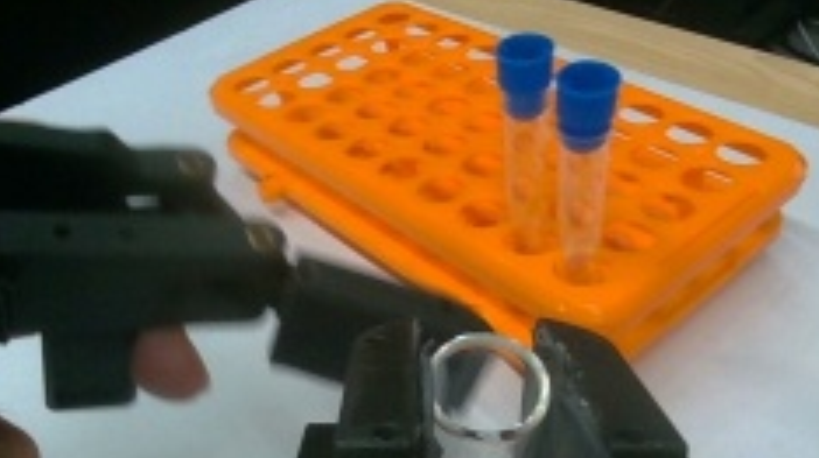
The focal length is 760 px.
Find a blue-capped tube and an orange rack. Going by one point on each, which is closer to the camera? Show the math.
Blue-capped tube: at (523, 54), depth ≈ 20.8 cm
Orange rack: at (362, 110), depth ≈ 33.6 cm
Compare the depths: 20.8 < 33.6
Closer: blue-capped tube
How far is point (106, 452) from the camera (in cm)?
27.6
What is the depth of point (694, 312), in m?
0.291
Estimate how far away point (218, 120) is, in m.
0.441
